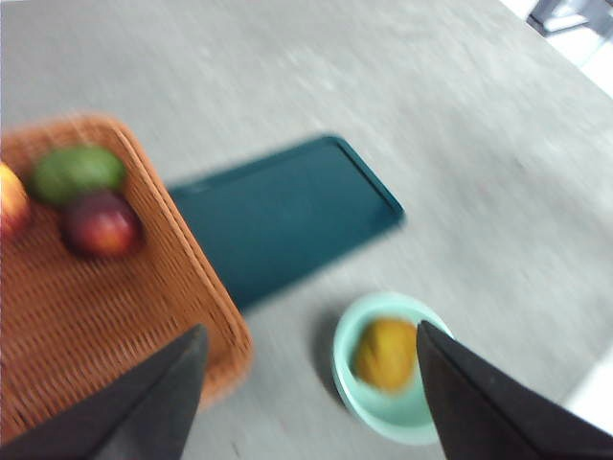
(1) Fingertips to the green fruit @ (78, 172), what's the distance? A rough figure will do.
Solution: 13 inches.
